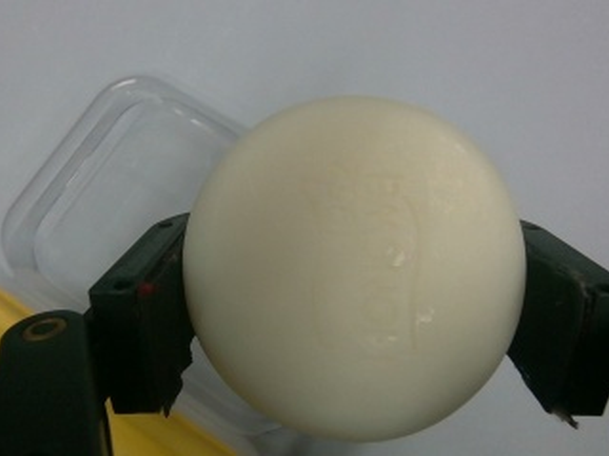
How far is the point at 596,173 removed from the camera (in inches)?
6.55

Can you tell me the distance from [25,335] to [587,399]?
9.4 cm

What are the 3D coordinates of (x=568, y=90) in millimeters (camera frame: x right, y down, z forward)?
(113, -59, 175)

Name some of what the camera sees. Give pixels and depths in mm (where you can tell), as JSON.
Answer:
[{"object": "round cream soap bar", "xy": [354, 265], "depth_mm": 69}, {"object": "clear plastic lid", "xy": [107, 223]}]

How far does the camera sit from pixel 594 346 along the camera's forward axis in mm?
67

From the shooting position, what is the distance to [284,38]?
0.19 meters

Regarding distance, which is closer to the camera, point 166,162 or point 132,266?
point 132,266

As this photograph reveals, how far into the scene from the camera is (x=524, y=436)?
14.8 cm

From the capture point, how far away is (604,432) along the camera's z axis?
14.5cm

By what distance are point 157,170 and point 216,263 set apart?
0.378 feet

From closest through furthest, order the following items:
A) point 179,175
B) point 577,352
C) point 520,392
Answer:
point 577,352
point 520,392
point 179,175

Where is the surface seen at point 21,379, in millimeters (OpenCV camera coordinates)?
(-38, 20, 55)

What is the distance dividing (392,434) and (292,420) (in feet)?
0.06

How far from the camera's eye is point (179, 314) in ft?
0.26

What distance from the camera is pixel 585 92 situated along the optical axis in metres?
0.17

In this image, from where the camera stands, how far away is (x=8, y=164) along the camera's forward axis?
0.591ft

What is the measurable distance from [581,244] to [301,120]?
14.0 cm

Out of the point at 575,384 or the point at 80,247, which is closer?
the point at 575,384
